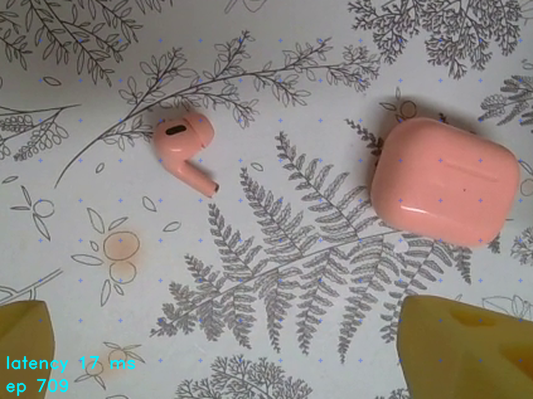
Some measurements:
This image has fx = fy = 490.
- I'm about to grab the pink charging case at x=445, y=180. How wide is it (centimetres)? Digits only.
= 5.8
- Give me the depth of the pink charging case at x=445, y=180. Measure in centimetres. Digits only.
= 18.4
